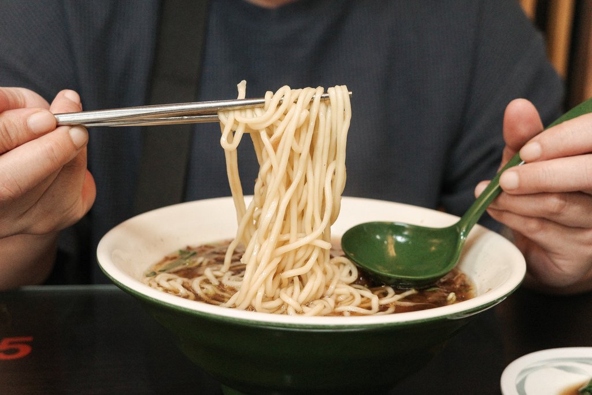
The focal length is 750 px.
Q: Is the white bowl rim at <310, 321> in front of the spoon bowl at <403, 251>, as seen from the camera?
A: yes
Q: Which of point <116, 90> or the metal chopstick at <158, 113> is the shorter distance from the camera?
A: the metal chopstick at <158, 113>
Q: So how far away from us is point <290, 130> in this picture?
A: 39.7 cm
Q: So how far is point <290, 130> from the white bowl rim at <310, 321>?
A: 12.4 cm
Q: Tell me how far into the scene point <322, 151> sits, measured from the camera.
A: 41.2 cm
